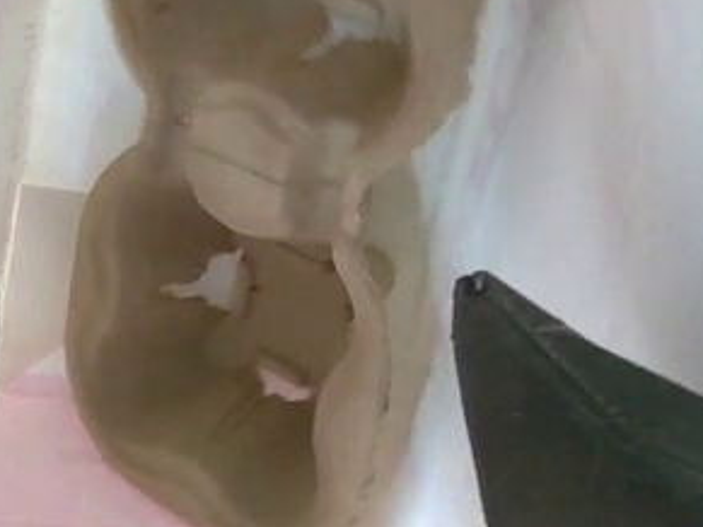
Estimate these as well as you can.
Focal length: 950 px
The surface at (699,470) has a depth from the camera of 0.08 metres.
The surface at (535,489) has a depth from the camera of 0.11 metres.
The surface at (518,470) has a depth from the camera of 0.12 metres.
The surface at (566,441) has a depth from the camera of 0.10 metres.
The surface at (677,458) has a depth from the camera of 0.08 metres.
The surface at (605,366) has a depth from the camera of 0.11 metres.
